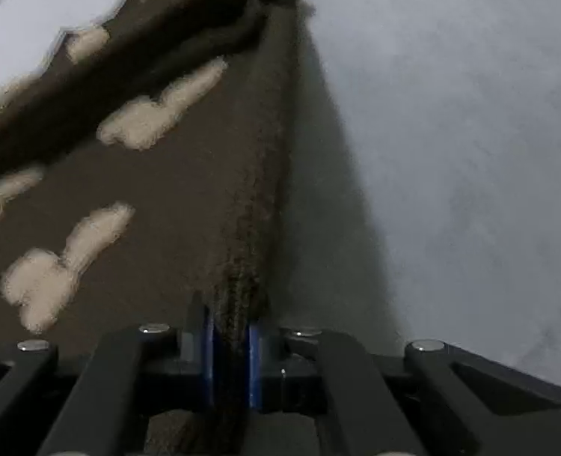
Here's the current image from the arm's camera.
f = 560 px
What's the distance to point (350,66) from the camera position?
30.0 cm
Is it point (434,153) or point (429,278) that's closer to the camera?
Point (429,278)
What is the true 3D distance from point (350,66) to point (239,1)?
9.8 cm
Camera distance of point (72,22)?
72.7 cm
I'm wondering how far point (123,93) is from point (434,153).
23.0 cm
depth from camera for point (348,141)
26.0 cm
Camera-to-point (239,1) range?
34.5 cm
What is the depth value of point (123,93)?
36.9 cm
